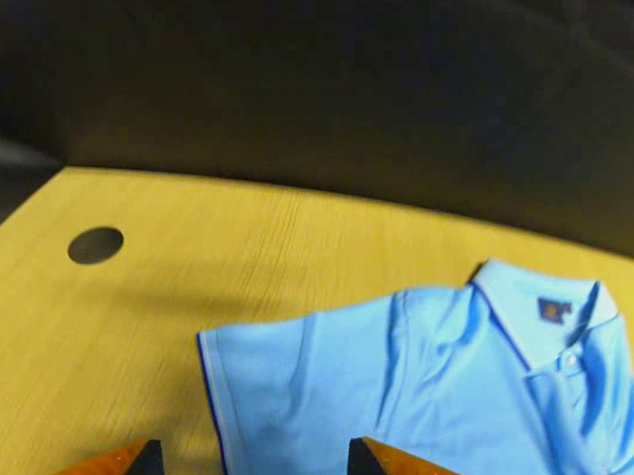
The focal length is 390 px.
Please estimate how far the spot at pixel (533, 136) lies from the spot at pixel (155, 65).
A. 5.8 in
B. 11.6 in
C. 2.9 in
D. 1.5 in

B

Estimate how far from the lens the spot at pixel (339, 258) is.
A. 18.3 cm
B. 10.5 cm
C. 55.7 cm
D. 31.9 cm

D

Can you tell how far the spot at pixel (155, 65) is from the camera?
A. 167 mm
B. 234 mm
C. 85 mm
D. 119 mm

B

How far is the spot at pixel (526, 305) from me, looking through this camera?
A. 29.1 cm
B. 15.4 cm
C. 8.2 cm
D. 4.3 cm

A

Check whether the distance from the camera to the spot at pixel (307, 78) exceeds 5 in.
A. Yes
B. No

A

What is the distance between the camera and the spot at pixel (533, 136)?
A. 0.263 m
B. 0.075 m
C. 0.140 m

A

